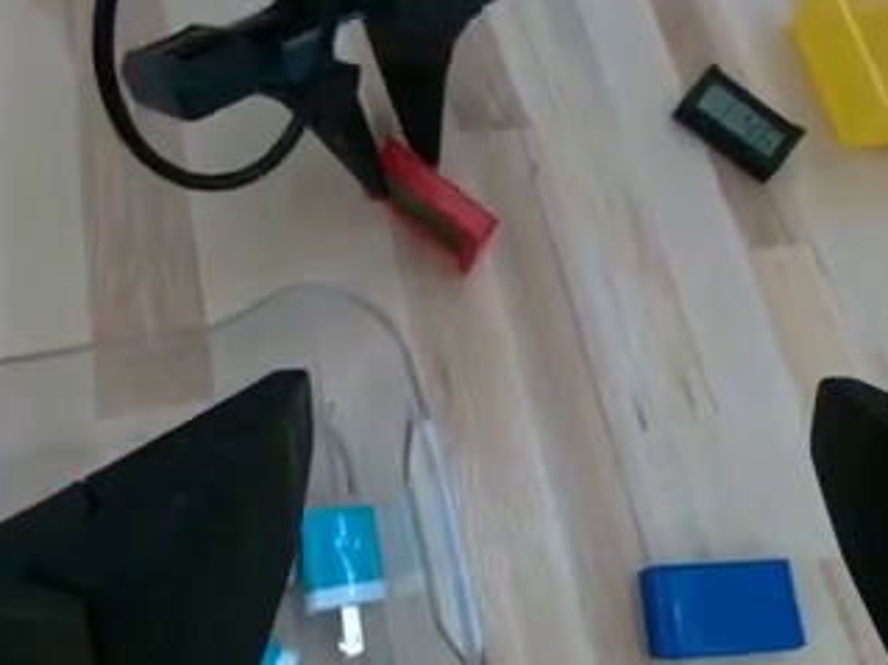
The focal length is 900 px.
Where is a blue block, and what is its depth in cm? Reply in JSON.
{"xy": [719, 605], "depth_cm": 36.3}
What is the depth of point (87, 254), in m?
0.391
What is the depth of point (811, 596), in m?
0.389
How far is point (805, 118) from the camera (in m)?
0.505
